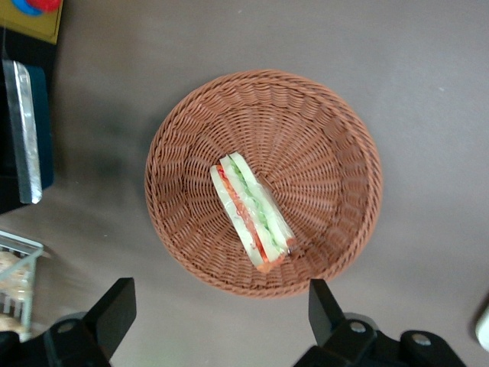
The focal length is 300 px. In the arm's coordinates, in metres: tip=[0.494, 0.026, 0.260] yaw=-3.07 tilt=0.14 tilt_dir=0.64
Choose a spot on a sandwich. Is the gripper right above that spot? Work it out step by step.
Sandwich: at (252, 213)
Spot straight below the gripper: (253, 193)
Error right in the picture ≈ 0.000 m
Error up in the picture ≈ -0.019 m
Picture right, in the arm's axes = (cos(yaw), sin(yaw)) = (cos(-3.07), sin(-3.07)) = (-0.997, -0.072)
Picture up, in the arm's axes = (-sin(yaw), cos(yaw)) = (0.072, -0.997)
Move = error right · picture right + error up · picture up = 0.000 · (-0.997, -0.072) + (-0.019) · (0.072, -0.997) = (-0.001, 0.019) m
Goal = tip + move = (0.494, 0.026) + (-0.001, 0.019) = (0.493, 0.045) m
Distance to move = √((-0.001)² + 0.019²) = 0.019 m
Lined up (within 0.02 m)? 0.019 < 0.02, so yes
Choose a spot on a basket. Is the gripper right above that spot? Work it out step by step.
Basket: at (321, 130)
Spot straight below the gripper: (253, 193)
Error right in the picture ≈ 0.082 m
Error up in the picture ≈ 0.069 m
Picture right, in the arm's axes = (cos(yaw), sin(yaw)) = (cos(-3.07), sin(-3.07)) = (-0.997, -0.072)
Picture up, in the arm's axes = (-sin(yaw), cos(yaw)) = (0.072, -0.997)
Move = error right · picture right + error up · picture up = 0.082 · (-0.997, -0.072) + 0.069 · (0.072, -0.997) = (-0.077, -0.075) m
Goal = tip + move = (0.494, 0.026) + (-0.077, -0.075) = (0.417, -0.049) m
Distance to move = √((-0.077)² + (-0.075)²) = 0.107 m
Lined up (within 0.02 m)? 0.107 ≥ 0.02, so no
